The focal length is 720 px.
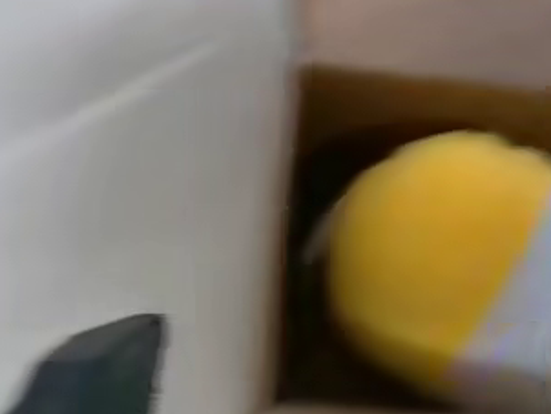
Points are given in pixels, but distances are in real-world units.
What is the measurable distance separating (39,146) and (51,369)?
0.535ft

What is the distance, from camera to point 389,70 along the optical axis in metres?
0.19

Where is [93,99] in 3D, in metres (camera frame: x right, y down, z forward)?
(-0.056, -0.033, 0.234)

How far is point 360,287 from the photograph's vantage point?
0.17m

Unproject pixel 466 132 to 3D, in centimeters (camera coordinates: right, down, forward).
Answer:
(5.2, -2.0, 19.7)

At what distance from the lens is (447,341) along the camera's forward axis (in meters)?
0.16

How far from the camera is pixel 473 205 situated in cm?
16.5

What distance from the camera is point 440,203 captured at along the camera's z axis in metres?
0.17

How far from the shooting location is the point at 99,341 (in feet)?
0.28

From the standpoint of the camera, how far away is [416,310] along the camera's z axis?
0.16m

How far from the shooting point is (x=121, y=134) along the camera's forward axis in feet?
0.75

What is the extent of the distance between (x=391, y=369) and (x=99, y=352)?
0.361ft

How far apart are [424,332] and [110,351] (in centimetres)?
10.0
